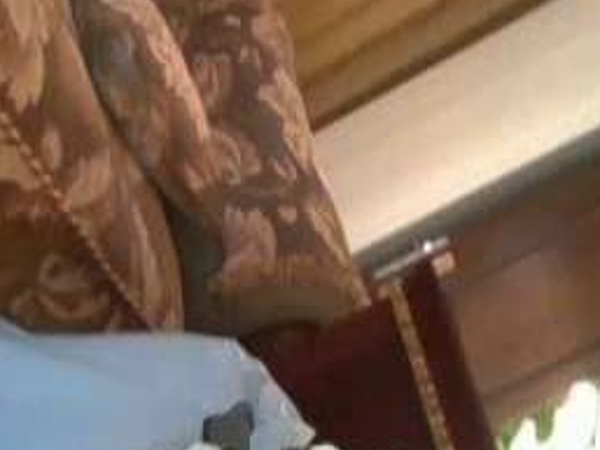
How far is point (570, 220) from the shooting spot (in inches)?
102.70

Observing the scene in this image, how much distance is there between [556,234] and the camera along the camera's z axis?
8.649ft

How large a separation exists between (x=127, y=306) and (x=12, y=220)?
0.248 m

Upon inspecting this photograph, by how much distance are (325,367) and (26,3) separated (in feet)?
1.612

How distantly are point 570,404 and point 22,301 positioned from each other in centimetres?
268.2

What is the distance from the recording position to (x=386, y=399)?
70.0 cm

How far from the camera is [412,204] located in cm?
267.9

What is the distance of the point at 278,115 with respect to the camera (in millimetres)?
1608

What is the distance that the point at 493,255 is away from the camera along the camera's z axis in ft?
8.609

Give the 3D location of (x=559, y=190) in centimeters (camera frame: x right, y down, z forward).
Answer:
(81.0, -8.7, 251.5)

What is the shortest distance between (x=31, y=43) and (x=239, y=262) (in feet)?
1.870

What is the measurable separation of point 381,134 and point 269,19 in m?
1.133

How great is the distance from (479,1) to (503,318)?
1094mm

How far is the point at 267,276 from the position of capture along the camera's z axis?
135.8cm

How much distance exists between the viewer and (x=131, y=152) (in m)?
1.197

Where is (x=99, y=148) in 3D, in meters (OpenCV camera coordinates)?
(-0.282, -0.081, 1.034)

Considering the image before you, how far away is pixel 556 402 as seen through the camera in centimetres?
315.8

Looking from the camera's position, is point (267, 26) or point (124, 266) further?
point (267, 26)

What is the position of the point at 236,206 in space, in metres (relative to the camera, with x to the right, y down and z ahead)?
(-0.121, -0.027, 1.403)
